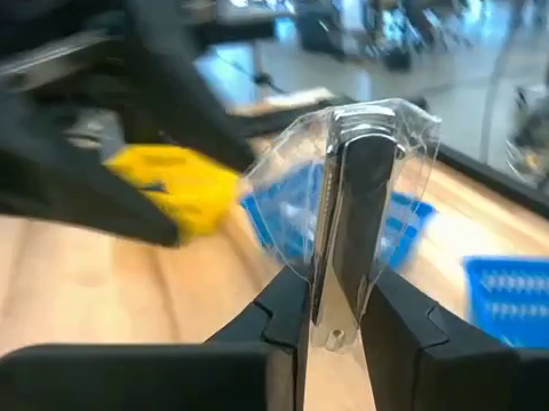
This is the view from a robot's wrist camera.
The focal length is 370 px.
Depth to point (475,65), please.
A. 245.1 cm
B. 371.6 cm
B.
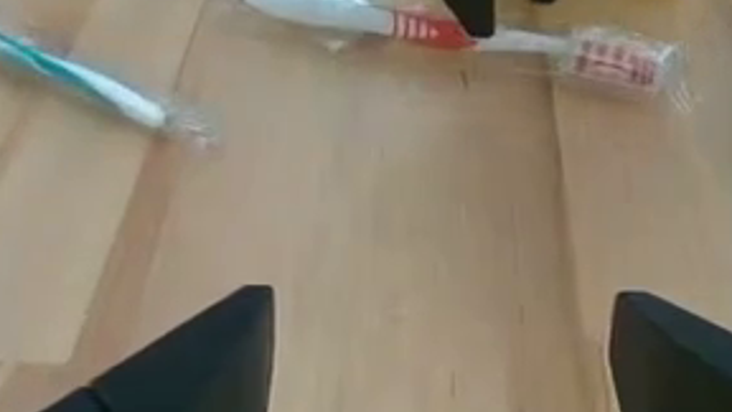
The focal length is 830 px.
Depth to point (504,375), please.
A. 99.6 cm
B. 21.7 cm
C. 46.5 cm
B.
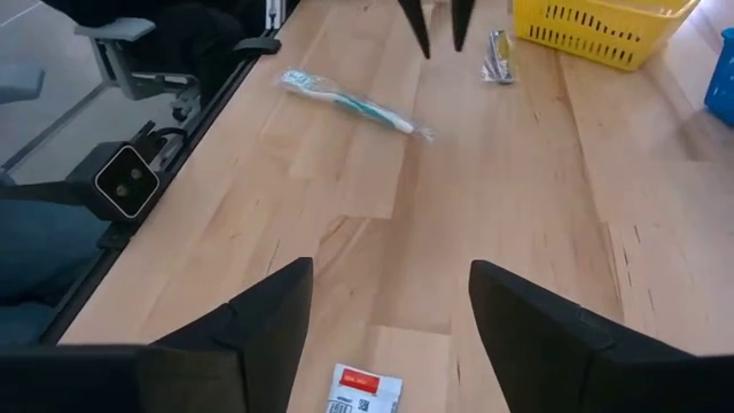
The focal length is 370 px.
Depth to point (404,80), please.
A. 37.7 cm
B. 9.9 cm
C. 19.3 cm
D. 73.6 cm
A.
